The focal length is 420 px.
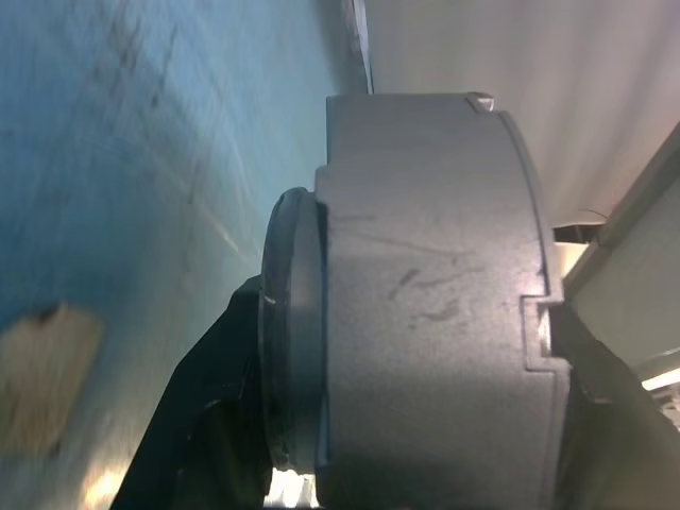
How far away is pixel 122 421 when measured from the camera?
93 mm

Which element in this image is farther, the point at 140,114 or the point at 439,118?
the point at 140,114

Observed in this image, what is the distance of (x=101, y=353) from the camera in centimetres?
9.0

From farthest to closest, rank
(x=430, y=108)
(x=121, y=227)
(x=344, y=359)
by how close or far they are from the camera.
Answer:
(x=121, y=227) > (x=430, y=108) > (x=344, y=359)

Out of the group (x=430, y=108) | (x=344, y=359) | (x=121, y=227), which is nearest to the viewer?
(x=344, y=359)

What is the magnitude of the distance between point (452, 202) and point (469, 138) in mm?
15

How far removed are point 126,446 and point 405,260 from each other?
79 millimetres

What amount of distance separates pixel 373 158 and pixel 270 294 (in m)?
0.028

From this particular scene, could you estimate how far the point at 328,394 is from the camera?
0.189ft

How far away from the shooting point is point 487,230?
64 millimetres

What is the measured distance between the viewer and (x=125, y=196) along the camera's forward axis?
0.102 metres

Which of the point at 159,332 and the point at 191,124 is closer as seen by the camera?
the point at 159,332

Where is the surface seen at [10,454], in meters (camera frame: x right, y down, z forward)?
(-0.056, 0.033, 0.070)

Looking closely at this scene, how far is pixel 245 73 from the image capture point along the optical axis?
0.182 metres

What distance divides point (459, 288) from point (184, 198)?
0.096 meters

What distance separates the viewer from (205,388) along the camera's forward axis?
0.062m

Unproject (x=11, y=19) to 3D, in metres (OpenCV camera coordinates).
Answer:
(-0.059, -0.043, 0.075)

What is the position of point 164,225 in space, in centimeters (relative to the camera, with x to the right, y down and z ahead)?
(-4.9, -0.9, 11.6)

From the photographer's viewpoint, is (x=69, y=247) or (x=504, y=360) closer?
(x=504, y=360)

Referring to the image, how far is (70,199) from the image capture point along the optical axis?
0.278ft

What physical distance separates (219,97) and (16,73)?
0.086m

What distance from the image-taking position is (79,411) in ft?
0.272
